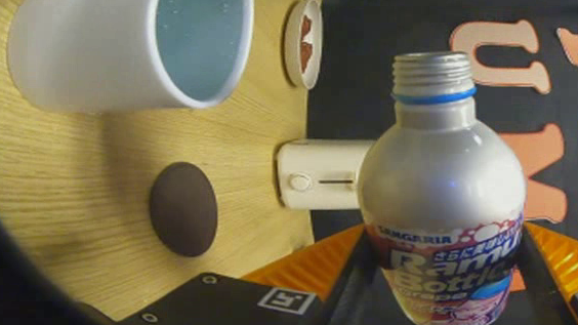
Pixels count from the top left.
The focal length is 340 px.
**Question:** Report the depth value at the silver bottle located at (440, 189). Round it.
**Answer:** ~10 centimeters

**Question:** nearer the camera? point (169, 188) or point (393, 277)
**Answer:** point (393, 277)

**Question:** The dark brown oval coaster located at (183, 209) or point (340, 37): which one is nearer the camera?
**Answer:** the dark brown oval coaster located at (183, 209)

